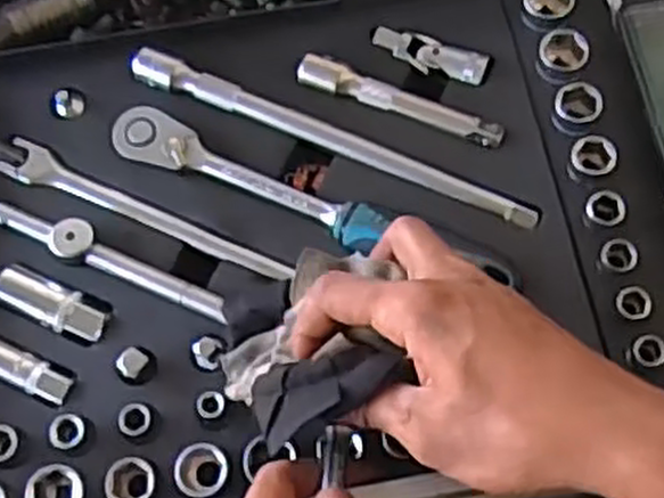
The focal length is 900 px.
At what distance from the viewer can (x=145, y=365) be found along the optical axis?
0.460 m

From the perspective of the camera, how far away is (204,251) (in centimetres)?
49.0

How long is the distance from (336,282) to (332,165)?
128mm

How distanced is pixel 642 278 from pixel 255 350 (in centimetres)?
20.0

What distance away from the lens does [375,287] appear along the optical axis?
37.4 cm

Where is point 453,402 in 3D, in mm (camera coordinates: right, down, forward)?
(47, 59, 345)

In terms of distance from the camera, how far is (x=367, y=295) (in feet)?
1.233

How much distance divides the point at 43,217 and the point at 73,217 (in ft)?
0.054

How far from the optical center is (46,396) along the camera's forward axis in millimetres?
466

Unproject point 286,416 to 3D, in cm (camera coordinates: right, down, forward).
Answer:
(-1.9, 7.2, 38.7)

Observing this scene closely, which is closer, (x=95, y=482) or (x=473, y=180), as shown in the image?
(x=95, y=482)

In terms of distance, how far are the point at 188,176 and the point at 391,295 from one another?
0.180 m

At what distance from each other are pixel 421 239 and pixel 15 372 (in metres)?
0.227

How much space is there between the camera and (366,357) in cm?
38.8

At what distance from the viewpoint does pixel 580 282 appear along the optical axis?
0.465m

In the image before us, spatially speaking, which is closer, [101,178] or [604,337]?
[604,337]

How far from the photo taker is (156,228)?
1.615 feet

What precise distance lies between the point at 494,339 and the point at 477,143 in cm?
17.9

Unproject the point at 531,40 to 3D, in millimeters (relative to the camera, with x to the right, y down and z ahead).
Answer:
(116, -121, 516)

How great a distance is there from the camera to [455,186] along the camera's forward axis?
0.491m

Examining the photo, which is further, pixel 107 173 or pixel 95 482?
pixel 107 173
